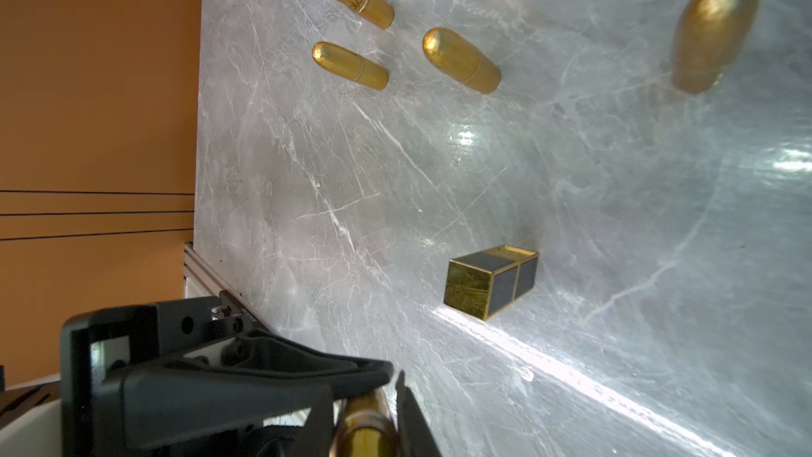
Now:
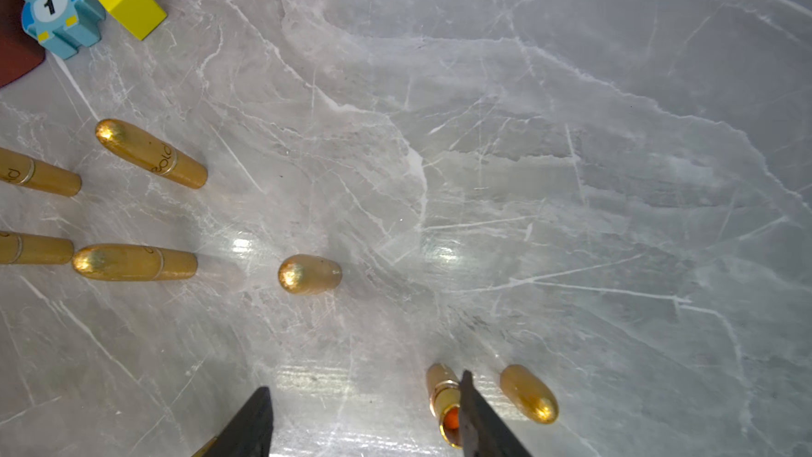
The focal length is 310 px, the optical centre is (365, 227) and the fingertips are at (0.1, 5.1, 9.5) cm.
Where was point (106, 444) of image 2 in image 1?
[411, 232]
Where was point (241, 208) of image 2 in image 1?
[563, 1]
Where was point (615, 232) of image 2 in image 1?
out of view
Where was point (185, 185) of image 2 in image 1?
out of view
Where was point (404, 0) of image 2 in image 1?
out of view
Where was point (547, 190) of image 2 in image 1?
out of view
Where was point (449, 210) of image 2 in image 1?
out of view
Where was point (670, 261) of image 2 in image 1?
out of view
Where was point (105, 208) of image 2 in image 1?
[413, 33]
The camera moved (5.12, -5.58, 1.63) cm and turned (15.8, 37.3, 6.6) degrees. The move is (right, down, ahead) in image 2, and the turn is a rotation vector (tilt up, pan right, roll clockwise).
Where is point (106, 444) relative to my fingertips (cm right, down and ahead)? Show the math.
In image 1: (411, 232)
Lens distortion: small, but non-square pixels can throw off triangulation
Depth ≈ 20.5 cm
Right of the camera ≈ -17.2 cm
Down from the camera ≈ 13.5 cm
Offset = (right, down, depth) − fingertips = (-17.2, 13.5, 20.5) − (0.1, 5.1, 9.5) = (-17.3, 8.4, 11.0) cm
Is that point where the fingertips would close? no
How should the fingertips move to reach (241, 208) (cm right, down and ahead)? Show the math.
In image 1: (563, 1)
Lens distortion: small, but non-square pixels can throw off triangulation
Depth ≈ 21.9 cm
Right of the camera = (x − centre x) × depth / focal length = (241 − 365) × 21.9 / 310 = -8.8 cm
Down from the camera = (y − centre y) × depth / focal length = (208 − 227) × 21.9 / 310 = -1.3 cm
Offset = (right, down, depth) − fingertips = (-8.8, -1.3, 21.9) − (0.1, 5.1, 9.5) = (-8.9, -6.4, 12.4) cm
Is that point where the fingertips would close? no
